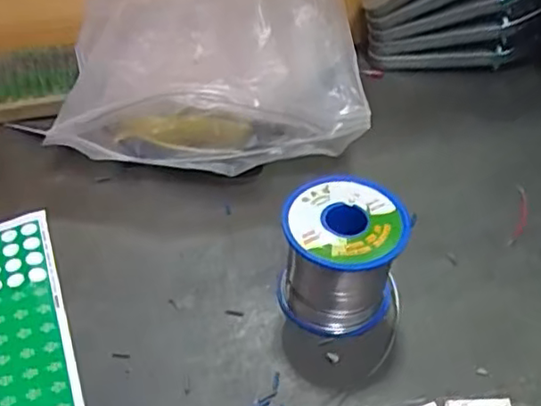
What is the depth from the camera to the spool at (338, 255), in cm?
34.9
